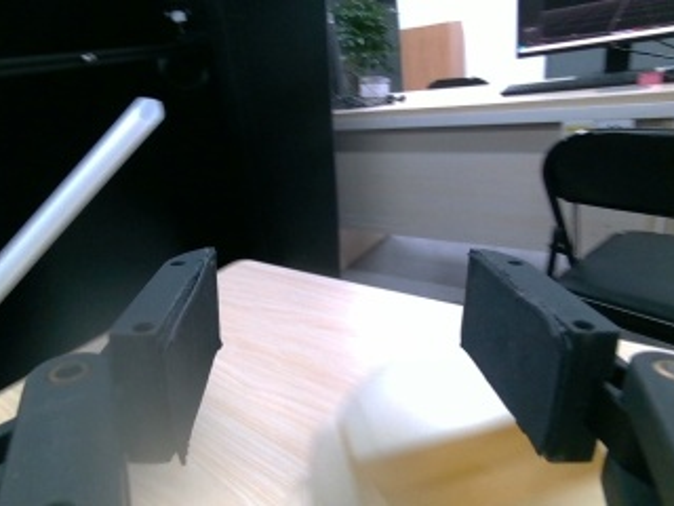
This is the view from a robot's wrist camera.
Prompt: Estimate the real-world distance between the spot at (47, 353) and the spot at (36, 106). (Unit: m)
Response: 0.694 m

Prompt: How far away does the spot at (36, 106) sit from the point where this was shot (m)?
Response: 1.164 m

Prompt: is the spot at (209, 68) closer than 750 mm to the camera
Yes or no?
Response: no

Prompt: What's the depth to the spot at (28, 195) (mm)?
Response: 1181 mm

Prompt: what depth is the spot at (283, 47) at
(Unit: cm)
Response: 141.9 cm

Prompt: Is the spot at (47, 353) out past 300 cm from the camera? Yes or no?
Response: no

